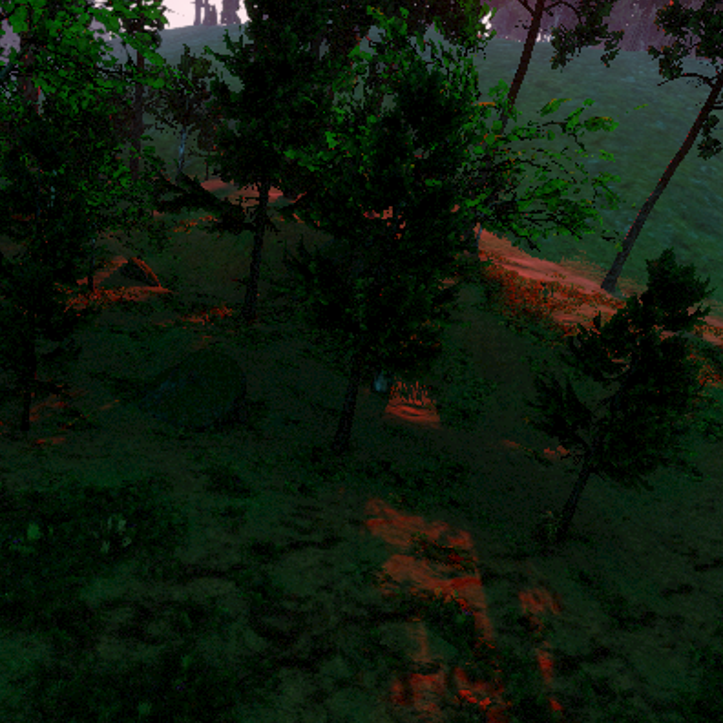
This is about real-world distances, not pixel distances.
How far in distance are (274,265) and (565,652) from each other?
26.0 metres

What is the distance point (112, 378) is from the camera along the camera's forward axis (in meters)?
15.8

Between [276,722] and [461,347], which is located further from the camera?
[461,347]

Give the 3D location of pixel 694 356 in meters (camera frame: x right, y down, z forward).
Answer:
(12.30, -0.02, 23.27)

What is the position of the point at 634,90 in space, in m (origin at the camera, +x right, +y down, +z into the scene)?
(34.01, -33.79, 81.22)

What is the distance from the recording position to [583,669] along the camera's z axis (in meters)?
8.98

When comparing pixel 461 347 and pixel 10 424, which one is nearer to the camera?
pixel 10 424

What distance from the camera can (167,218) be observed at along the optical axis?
123ft

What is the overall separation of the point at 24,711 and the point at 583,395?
1933 centimetres

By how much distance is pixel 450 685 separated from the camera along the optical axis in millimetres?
7880

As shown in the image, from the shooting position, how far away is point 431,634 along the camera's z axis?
8851 mm

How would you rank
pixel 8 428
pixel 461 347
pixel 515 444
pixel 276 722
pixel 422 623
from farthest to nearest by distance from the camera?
pixel 461 347
pixel 515 444
pixel 8 428
pixel 422 623
pixel 276 722

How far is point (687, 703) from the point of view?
8883 millimetres

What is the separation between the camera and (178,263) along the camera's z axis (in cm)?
3247

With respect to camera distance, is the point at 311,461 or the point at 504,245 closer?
the point at 311,461

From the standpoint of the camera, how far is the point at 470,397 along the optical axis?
71.2 ft

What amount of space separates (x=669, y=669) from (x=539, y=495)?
19.8 ft

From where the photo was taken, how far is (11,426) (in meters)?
11.8

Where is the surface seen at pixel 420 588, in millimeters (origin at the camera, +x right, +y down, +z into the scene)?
(998, 3966, 9949)

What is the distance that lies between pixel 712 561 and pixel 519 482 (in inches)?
179

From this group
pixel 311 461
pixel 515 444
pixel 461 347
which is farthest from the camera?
pixel 461 347

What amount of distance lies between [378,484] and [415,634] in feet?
16.5

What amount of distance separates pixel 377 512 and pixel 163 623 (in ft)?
18.4
